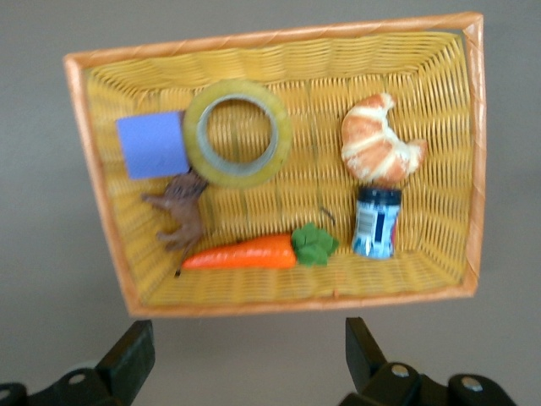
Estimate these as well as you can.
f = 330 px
depth reading for the surface at (276, 80): 0.360 m.
the yellow basket at (279, 52) range from camera: 0.316 m.
the purple cube observed depth: 0.322 m.
pixel of the brown figurine: (182, 212)
the tape at (237, 132) to the surface at (4, 277) straight line: 0.367 m.
point-to-point distance the surface at (412, 270)–the surface at (260, 326): 0.207 m.
